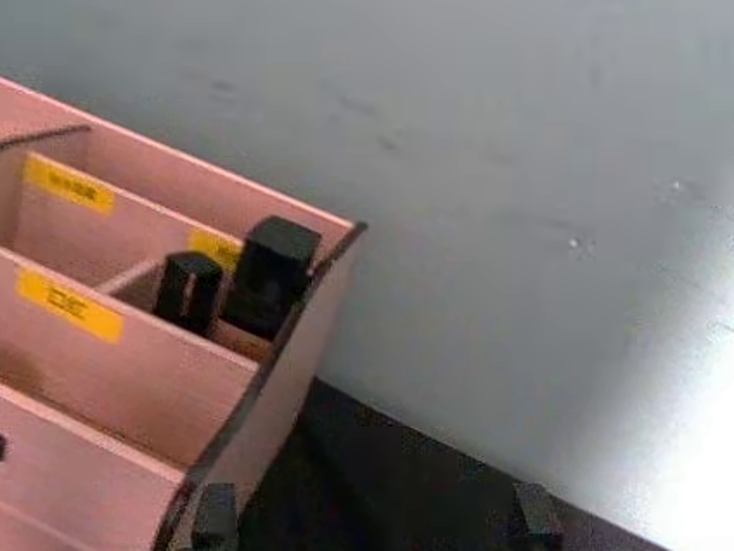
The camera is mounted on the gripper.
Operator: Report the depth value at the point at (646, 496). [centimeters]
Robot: Estimated at 44.8 centimeters.
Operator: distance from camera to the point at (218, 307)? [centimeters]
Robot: Depth: 30.9 centimeters.
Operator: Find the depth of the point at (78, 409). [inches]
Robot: 11.6 inches or so.
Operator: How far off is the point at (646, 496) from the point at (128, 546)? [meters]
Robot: Looks like 0.346 meters.
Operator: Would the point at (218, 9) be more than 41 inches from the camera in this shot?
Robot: No.
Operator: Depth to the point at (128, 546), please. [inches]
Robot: Roughly 9.2 inches from the viewpoint.
